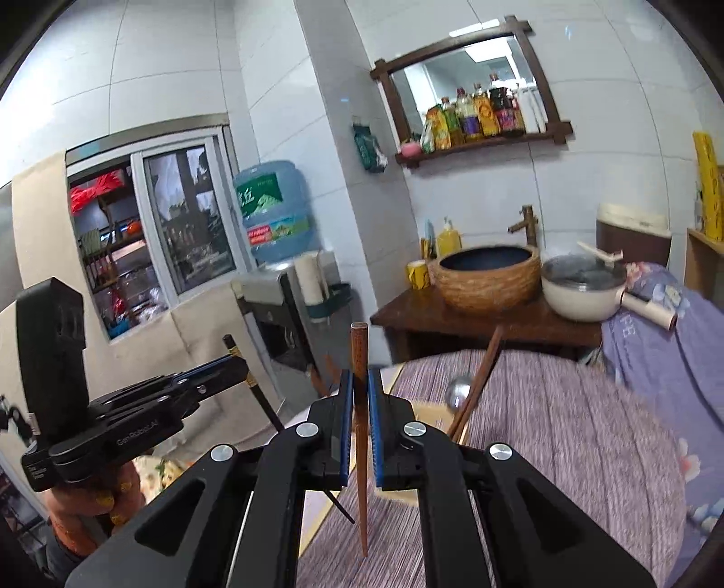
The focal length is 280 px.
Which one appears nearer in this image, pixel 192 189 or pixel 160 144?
pixel 160 144

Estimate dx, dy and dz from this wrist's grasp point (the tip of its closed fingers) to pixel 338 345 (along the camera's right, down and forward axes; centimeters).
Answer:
(-10.1, 13.4, 103.1)

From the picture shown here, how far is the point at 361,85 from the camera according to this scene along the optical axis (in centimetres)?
95.3

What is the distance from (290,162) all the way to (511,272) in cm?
87.7

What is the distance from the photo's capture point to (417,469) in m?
0.07

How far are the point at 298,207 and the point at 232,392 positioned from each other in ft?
2.79

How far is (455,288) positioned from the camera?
0.81 m

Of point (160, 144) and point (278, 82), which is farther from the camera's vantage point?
point (278, 82)

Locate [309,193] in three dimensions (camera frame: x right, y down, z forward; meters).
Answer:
(-0.214, -0.454, 1.056)

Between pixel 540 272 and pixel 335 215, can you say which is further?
pixel 335 215

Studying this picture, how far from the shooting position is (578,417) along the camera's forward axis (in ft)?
1.14

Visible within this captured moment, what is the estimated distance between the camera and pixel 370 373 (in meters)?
0.12

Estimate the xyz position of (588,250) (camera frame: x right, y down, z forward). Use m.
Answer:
(0.635, -0.153, 0.575)

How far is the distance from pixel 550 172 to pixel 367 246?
2.591 feet

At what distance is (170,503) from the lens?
0.146 ft

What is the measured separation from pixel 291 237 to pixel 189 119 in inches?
31.01

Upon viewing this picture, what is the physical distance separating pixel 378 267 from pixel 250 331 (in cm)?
63.9

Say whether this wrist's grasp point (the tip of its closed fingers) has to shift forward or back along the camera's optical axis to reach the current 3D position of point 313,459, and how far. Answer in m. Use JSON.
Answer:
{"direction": "back", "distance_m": 0.058}

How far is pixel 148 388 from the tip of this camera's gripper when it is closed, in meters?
0.16

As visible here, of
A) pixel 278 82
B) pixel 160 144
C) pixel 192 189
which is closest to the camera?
pixel 160 144

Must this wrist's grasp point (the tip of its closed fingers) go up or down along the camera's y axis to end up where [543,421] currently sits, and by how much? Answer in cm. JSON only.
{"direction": "down", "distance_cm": 16.7}

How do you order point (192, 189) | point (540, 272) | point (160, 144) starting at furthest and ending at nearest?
point (192, 189) → point (160, 144) → point (540, 272)

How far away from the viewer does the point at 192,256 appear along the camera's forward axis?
3.435ft

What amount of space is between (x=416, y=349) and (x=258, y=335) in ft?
2.31

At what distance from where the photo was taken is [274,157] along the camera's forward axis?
3.584ft

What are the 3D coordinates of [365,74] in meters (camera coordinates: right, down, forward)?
(0.016, -1.069, 0.964)

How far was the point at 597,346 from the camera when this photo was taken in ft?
1.73
